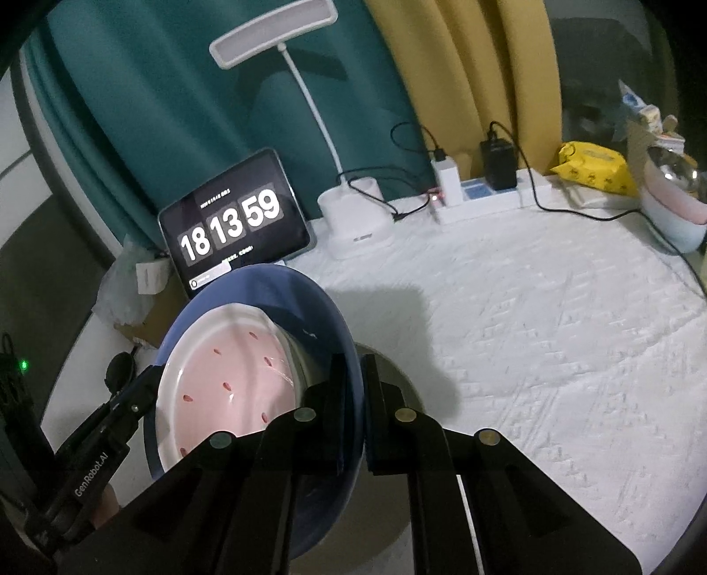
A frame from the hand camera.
Question: Check: the pink bowl at (229,367) nearer than 8 cm to camera? Return JSON.
Answer: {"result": false}

Question: Report the depth value at the spot at (220,293). Answer in centimeters. Return JSON.
Answer: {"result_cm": 16.7}

Question: Between the power strip at (486,199) and the pink bowl at (229,367), what's the distance (centimeters)? Return JSON.
Answer: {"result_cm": 35.5}

Question: Need the camera-distance difference: the power strip at (486,199) minus the blue bowl at (274,288). Answer in centimeters. Return JSON.
Answer: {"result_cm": 17.2}

Question: What's the range from the camera to the spot at (433,100) (centimeters)? Return JSON.
Answer: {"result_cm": 29.8}

Question: What's the straight distance from the blue bowl at (274,288) over to the spot at (433,100) (centimeters)? Return JSON.
Answer: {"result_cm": 33.8}

